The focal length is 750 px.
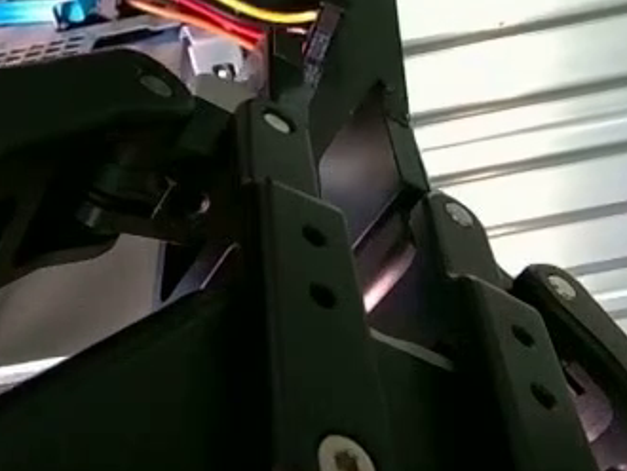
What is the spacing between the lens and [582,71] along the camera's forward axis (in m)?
0.375

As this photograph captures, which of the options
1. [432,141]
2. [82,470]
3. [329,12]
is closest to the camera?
[82,470]

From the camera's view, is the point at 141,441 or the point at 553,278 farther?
the point at 553,278

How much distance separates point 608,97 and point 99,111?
343 millimetres

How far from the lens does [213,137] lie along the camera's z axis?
114mm

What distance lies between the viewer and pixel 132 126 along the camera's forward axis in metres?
0.101

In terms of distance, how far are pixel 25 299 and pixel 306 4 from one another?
0.582ft

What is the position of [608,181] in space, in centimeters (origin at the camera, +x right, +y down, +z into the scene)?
(16.0, -3.0, 41.6)

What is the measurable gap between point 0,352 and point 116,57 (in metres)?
0.175

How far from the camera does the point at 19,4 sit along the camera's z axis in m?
0.248

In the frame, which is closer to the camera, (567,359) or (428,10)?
(567,359)

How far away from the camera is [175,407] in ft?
0.240

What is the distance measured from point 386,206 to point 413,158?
0.51 inches

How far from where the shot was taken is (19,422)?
0.064m

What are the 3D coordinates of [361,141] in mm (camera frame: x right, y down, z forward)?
(9, -19, 147)

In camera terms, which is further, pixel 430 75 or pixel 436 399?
pixel 430 75

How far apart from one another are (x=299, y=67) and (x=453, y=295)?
63mm

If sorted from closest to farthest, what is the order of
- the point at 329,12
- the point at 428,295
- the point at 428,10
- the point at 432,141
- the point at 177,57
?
the point at 428,295 → the point at 329,12 → the point at 177,57 → the point at 428,10 → the point at 432,141

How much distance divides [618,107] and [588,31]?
4.8 cm

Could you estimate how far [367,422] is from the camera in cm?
7.4

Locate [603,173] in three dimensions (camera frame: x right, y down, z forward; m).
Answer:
(0.156, -0.034, 0.413)

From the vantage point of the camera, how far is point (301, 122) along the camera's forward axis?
0.408 ft

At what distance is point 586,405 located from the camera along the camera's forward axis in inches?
4.53
